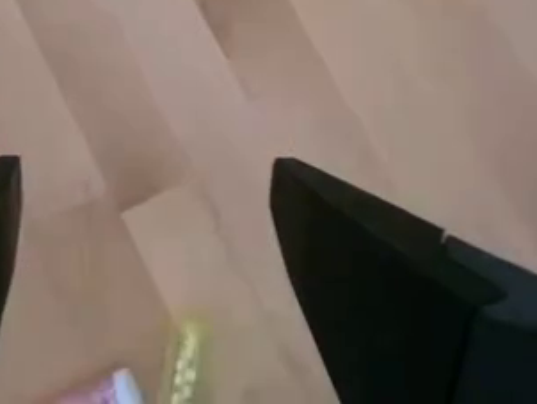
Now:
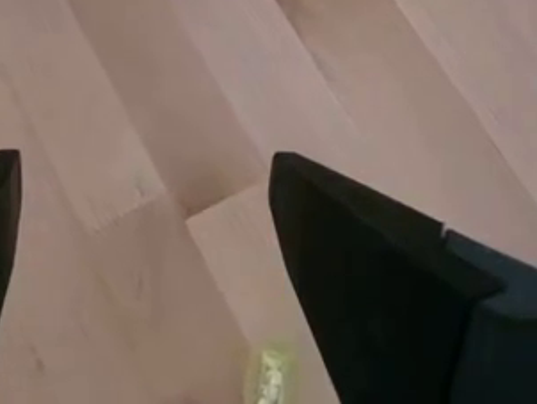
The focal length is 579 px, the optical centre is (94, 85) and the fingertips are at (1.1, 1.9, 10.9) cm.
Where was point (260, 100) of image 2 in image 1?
[188, 110]
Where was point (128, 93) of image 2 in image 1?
[75, 100]
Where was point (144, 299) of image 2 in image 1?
[83, 282]
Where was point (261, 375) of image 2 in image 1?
[180, 341]
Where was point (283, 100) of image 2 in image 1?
[208, 111]
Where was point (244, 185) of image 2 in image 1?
[172, 184]
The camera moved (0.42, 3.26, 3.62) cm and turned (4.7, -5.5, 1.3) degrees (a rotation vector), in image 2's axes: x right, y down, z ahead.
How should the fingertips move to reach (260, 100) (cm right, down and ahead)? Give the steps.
Match in image 1: (188, 110)
Lens distortion: small
Corrected for the turn = (188, 110) rotated by (-4.7, 5.5, -1.3) degrees = (248, 156)
Disparity in y = 156 - 100 = 56 px
Pixels from centre = 156 - 85 = 71 px
Depth = (focal length · move down - pixels from centre · move ahead) / disparity = (579 · 3.26 - 71 · 3.62) / 56 = (1887.54 - 257.02) / 56 = 1630.52 / 56 = 29.1 cm
Right of the camera = (x - centre x) · depth / focal length = (260 - 94) · 29.1 / 579 = 8.3 cm
Down from the camera = (y - centre y) · depth / focal length = (100 - 85) · 29.1 / 579 = 0.8 cm
From the fingertips = (right, down, depth) - fingertips = (8.3, 0.8, 29.1) - (1.1, 1.9, 10.9) = (7.2, -1.1, 18.2) cm
Between the fingers? no
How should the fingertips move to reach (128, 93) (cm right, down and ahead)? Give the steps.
Match in image 1: (75, 100)
Lens distortion: small
Corrected for the turn = (75, 100) rotated by (-4.7, 5.5, -1.3) degrees = (132, 148)
Disparity in y = 148 - 93 = 55 px
Pixels from centre = 148 - 85 = 63 px
Depth = (focal length · move down - pixels from centre · move ahead) / disparity = (579 · 3.26 - 63 · 3.62) / 55 = (1887.54 - 228.06) / 55 = 1659.48 / 55 = 30.2 cm
Right of the camera = (x - centre x) · depth / focal length = (128 - 94) · 30.2 / 579 = 1.8 cm
Down from the camera = (y - centre y) · depth / focal length = (93 - 85) · 30.2 / 579 = 0.4 cm
From the fingertips = (right, down, depth) - fingertips = (1.8, 0.4, 30.2) - (1.1, 1.9, 10.9) = (0.7, -1.5, 19.3) cm
Between the fingers? no
